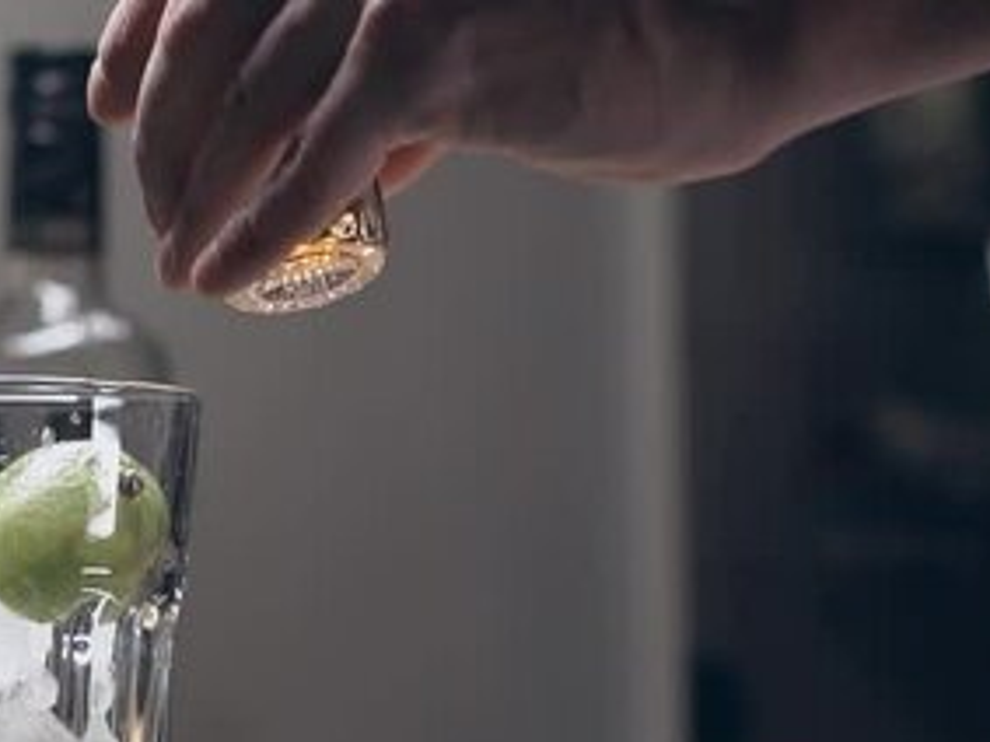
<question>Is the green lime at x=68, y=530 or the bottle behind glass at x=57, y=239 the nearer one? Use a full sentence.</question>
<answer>In the depth comparison of the green lime at x=68, y=530 and the bottle behind glass at x=57, y=239, the closer one is the green lime.</answer>
